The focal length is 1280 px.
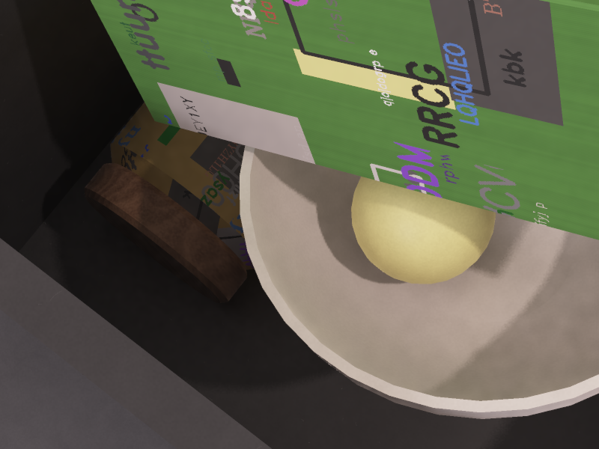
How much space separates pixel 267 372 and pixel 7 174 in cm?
12.0

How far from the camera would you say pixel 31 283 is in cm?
31.7

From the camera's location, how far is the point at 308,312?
1.207 ft

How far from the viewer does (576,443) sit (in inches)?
18.29

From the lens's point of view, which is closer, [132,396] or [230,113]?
[132,396]

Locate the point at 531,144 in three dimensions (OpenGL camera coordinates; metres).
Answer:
(0.054, 0.019, -0.297)

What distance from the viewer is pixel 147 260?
48.9cm

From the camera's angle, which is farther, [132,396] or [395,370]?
[395,370]

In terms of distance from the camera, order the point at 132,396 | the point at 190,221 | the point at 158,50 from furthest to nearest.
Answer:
1. the point at 190,221
2. the point at 158,50
3. the point at 132,396

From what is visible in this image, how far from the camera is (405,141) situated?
0.32 meters

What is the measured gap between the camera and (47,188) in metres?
0.48

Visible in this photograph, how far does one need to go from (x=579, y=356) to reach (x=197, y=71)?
0.14 meters

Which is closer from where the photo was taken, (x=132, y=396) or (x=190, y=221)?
(x=132, y=396)

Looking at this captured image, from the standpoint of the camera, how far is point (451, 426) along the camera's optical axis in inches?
18.43

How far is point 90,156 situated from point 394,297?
0.513 ft

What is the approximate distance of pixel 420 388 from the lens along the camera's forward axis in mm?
359

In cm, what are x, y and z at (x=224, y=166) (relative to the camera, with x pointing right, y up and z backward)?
(-2.5, 1.9, -42.4)

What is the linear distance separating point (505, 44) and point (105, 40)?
7.95 inches

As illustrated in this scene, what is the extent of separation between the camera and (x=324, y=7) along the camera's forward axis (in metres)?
0.29

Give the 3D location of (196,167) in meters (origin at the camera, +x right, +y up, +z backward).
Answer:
(-0.034, 0.019, -0.423)

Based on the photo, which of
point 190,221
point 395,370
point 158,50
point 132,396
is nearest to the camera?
point 132,396

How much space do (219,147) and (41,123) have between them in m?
0.06

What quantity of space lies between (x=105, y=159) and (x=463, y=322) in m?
0.18
